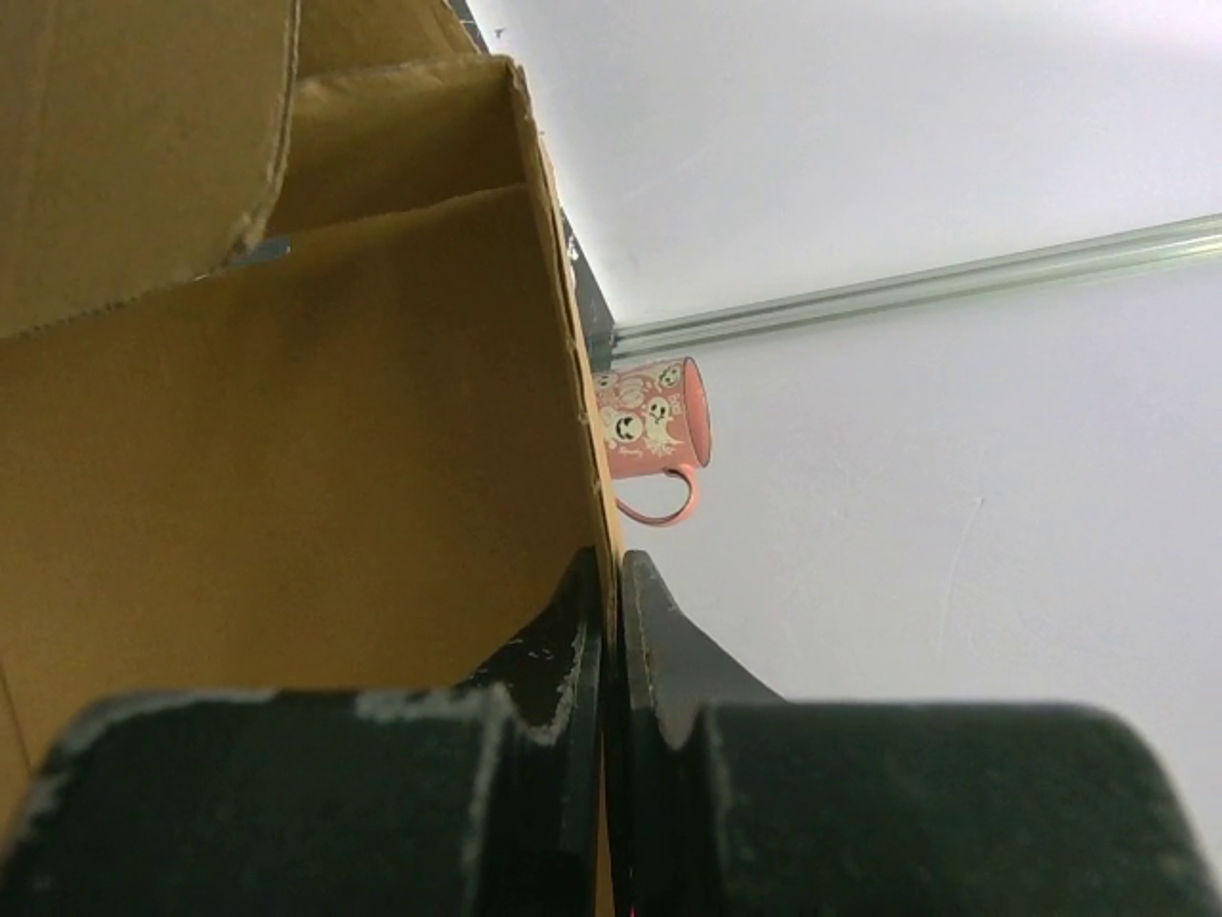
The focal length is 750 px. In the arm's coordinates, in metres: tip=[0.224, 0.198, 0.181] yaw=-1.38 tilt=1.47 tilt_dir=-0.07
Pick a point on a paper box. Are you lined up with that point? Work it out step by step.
Paper box: at (289, 480)
Where the gripper would land if it went straight down: (400, 589)
Error right in the picture: about -0.014 m
Error up in the picture: about 0.025 m
Picture right, in the arm's axes = (cos(yaw), sin(yaw)) = (cos(-1.38), sin(-1.38)) = (0.190, -0.982)
Picture up, in the arm's axes = (-sin(yaw), cos(yaw)) = (0.982, 0.190)
Move = error right * picture right + error up * picture up = -0.014 * (0.190, -0.982) + 0.025 * (0.982, 0.190) = (0.022, 0.018) m
Goal = tip + move = (0.224, 0.198) + (0.022, 0.018) = (0.246, 0.216) m
Distance to move = sqrt(0.022^2 + 0.018^2) = 0.028 m
Lined up (within 0.02 m)? 0.028 >= 0.02, so no
